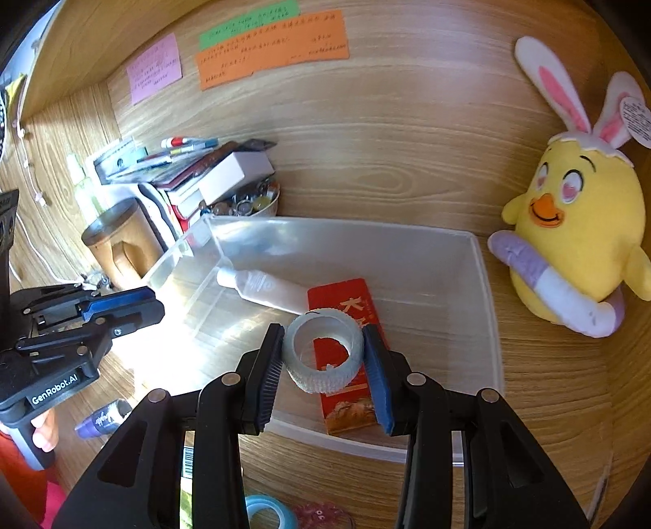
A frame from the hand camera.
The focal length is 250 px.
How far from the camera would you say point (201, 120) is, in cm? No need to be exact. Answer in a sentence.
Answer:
Point (201, 120) appears at a camera distance of 29cm.
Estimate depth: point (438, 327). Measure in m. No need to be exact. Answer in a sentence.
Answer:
Point (438, 327) appears at a camera distance of 0.20m.
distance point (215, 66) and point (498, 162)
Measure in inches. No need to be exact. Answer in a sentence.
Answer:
The straight-line distance between point (215, 66) and point (498, 162) is 15in.
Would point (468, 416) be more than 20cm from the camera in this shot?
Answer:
no
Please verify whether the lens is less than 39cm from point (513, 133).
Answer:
yes
